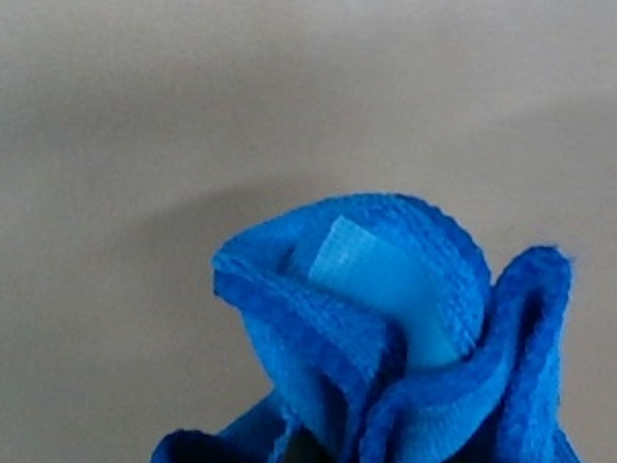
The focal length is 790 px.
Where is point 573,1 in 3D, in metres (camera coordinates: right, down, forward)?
(0.070, -0.062, 0.201)

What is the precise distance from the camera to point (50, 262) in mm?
227

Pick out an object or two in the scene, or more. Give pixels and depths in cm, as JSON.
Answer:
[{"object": "bright-blue cloth wad", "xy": [378, 327], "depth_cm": 13.0}]

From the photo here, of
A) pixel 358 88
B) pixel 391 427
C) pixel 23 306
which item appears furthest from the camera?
pixel 23 306

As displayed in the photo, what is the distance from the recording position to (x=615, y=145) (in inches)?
8.38

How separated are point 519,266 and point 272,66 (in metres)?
0.097

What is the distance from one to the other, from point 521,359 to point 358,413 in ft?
0.096

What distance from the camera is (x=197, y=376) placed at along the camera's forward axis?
0.237m

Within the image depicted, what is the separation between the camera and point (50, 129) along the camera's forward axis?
0.216 m

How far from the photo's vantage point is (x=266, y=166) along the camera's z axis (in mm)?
217

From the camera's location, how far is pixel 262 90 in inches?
8.30

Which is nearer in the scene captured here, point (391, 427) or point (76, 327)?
point (391, 427)

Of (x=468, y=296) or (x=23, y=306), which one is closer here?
(x=468, y=296)

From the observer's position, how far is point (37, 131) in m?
0.216

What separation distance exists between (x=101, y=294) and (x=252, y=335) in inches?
3.80

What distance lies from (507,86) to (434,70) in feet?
0.068

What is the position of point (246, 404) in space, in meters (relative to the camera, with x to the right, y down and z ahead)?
(-0.017, 0.051, 0.240)

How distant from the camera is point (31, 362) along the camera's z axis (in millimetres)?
237
